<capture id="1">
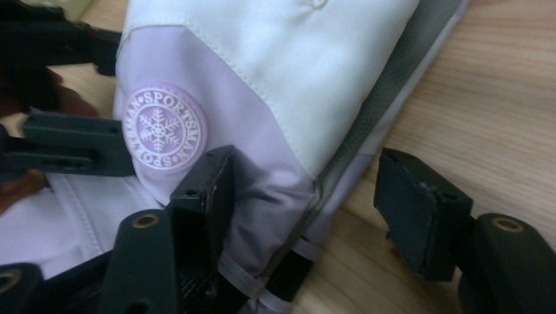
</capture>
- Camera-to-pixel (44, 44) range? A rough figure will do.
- approx. 0.13 m
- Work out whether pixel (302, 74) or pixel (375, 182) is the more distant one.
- pixel (375, 182)
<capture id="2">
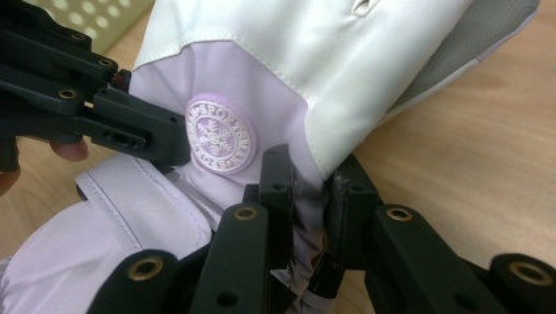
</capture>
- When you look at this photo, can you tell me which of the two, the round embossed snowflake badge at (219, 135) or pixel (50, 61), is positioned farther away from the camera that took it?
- pixel (50, 61)
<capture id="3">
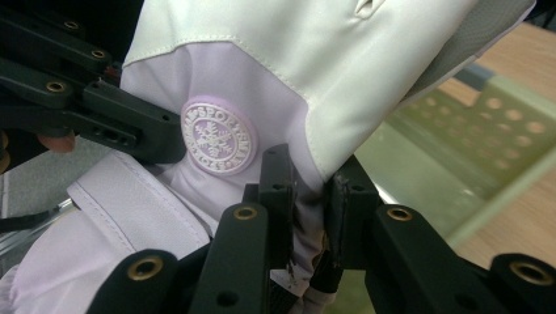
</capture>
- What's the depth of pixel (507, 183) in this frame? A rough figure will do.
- approx. 0.23 m
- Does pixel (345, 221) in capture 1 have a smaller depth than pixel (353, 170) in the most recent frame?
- no
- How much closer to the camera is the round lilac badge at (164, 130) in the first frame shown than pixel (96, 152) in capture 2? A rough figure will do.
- 0.13 m
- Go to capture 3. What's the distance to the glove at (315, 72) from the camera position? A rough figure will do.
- approx. 0.08 m
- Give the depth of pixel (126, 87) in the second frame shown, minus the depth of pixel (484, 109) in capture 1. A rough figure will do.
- 0.03 m
